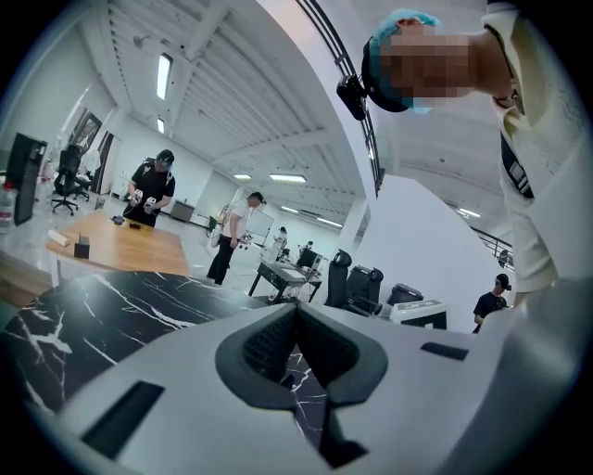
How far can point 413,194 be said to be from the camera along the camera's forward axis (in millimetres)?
2962

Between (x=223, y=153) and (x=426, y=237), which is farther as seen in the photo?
(x=223, y=153)

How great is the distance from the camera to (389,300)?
2.19 meters

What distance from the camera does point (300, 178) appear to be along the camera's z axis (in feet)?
10.32

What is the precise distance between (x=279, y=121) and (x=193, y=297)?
2.65m

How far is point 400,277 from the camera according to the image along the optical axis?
266.9 cm

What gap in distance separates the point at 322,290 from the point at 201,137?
5588 millimetres

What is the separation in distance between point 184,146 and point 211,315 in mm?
6250

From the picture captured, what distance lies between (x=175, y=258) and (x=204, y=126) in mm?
3666

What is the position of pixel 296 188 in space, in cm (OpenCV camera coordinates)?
(0.8, -161.3, 471.2)

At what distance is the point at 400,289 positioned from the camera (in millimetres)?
2110

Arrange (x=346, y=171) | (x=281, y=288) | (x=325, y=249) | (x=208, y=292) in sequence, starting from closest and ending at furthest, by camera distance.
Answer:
1. (x=208, y=292)
2. (x=281, y=288)
3. (x=346, y=171)
4. (x=325, y=249)

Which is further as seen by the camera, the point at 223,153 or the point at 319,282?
the point at 223,153

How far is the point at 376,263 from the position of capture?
304.7 cm

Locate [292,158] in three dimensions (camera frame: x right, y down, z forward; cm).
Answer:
(-8.0, -179.4, 301.7)

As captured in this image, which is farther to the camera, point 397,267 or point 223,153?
point 223,153

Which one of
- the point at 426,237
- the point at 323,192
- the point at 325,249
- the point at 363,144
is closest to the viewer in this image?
the point at 363,144

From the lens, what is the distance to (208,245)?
12.972 ft

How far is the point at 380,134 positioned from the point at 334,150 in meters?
2.88

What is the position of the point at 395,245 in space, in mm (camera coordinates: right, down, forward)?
(2368, 241, 2932)

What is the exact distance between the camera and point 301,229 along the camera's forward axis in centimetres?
631.8

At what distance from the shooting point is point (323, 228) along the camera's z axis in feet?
19.43

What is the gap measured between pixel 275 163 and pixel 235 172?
2.41 m
